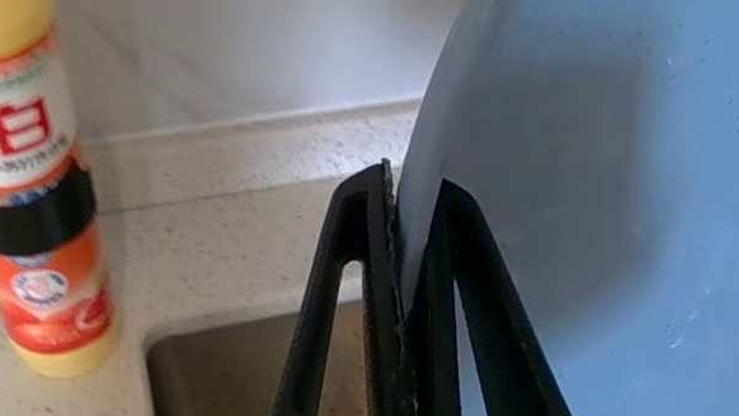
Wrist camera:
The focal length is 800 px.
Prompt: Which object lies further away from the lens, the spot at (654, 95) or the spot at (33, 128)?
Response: The spot at (33, 128).

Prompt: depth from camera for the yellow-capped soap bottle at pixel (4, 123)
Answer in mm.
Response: Approx. 309 mm.

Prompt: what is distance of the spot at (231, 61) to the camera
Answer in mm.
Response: Approx. 457 mm.

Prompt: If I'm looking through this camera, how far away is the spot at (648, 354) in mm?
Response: Approx. 190 mm.

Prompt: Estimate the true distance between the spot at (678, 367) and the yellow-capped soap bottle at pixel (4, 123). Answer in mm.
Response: Approx. 257 mm.

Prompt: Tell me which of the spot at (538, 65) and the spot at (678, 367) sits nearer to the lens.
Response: The spot at (538, 65).

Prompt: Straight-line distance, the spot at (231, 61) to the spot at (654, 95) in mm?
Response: Approx. 327 mm.

